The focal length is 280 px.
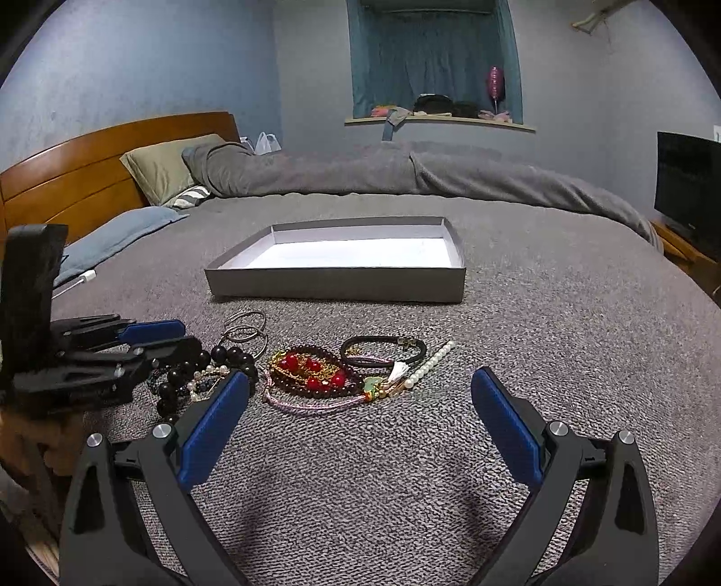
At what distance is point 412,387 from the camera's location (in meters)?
0.171

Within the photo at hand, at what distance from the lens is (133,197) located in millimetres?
971

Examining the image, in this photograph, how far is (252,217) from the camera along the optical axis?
687mm

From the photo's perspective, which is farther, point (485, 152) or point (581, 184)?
point (485, 152)

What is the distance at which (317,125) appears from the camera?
2156 millimetres

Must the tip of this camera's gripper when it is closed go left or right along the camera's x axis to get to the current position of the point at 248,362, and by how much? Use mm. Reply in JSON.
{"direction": "left", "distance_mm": 82}

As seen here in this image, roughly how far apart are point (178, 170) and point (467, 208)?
1.272 meters

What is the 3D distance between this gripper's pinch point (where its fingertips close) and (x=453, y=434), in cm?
6.7

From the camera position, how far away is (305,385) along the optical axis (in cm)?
17.6

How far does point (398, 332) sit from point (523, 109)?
2392 millimetres

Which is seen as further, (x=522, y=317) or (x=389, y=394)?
(x=522, y=317)

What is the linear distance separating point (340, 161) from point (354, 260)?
65.0cm

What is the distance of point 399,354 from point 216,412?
0.471ft

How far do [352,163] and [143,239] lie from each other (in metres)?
0.738

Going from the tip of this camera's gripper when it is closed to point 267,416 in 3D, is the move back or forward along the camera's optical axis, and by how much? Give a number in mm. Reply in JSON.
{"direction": "forward", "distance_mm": 25}

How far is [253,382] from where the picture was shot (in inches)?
7.03

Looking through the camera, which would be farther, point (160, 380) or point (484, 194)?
point (484, 194)

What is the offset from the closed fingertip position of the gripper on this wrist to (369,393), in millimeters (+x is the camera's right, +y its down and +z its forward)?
(7, 23, 32)

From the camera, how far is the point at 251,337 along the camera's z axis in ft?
0.771

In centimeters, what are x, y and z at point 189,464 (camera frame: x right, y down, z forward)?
(-4.6, 4.7, 5.6)

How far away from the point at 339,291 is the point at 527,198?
0.637 m

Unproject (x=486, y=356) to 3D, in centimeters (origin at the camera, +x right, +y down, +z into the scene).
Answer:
(9.4, 4.4, 18.2)

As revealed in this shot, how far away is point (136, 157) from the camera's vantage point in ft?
3.002

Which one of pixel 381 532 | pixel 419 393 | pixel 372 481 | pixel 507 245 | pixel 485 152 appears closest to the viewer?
pixel 381 532

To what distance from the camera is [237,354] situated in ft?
0.647

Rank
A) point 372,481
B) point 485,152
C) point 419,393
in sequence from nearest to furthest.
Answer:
point 372,481 → point 419,393 → point 485,152

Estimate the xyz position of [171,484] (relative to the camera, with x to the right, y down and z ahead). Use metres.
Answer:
(-0.045, 0.046, 0.044)
